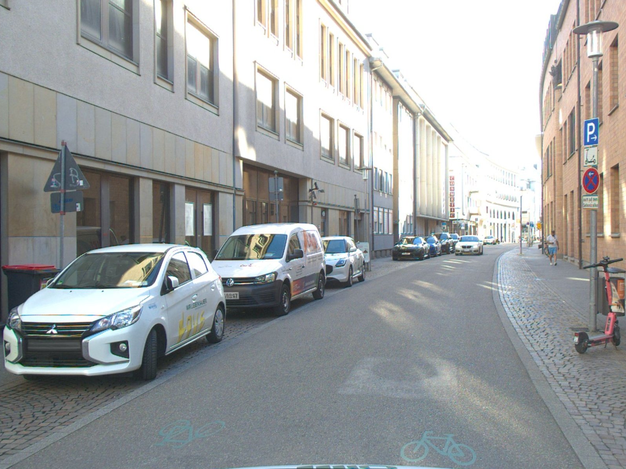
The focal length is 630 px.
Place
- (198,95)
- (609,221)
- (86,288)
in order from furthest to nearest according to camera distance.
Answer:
1. (609,221)
2. (198,95)
3. (86,288)

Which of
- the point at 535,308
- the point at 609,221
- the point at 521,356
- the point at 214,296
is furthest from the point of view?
the point at 609,221

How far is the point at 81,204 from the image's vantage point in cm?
1055

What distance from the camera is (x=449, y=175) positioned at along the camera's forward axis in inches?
2940

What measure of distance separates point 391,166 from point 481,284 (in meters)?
26.9

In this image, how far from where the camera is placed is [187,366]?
792cm

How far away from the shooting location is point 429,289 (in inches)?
669

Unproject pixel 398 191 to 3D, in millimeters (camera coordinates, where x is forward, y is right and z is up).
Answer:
(48166, 6489, 3142)

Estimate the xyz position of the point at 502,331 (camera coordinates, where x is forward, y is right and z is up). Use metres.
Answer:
(10.09, 3.03, -1.47)

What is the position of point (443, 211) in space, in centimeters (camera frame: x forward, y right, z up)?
(7234, 1491, 254)

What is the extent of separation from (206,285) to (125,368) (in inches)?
94.4

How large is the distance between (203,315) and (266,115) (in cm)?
1501

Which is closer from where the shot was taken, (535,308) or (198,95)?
(535,308)

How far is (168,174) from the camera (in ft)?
49.5

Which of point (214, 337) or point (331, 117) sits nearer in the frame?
point (214, 337)

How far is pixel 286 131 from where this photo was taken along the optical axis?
2441 centimetres

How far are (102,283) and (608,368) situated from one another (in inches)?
261

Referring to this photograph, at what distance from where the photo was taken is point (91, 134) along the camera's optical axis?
12.1 metres

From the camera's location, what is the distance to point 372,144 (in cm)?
3915

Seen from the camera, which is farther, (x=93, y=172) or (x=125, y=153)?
(x=125, y=153)

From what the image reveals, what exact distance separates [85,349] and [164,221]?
888 cm

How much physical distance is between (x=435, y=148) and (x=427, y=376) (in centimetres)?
6029

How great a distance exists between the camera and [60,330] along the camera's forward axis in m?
6.60
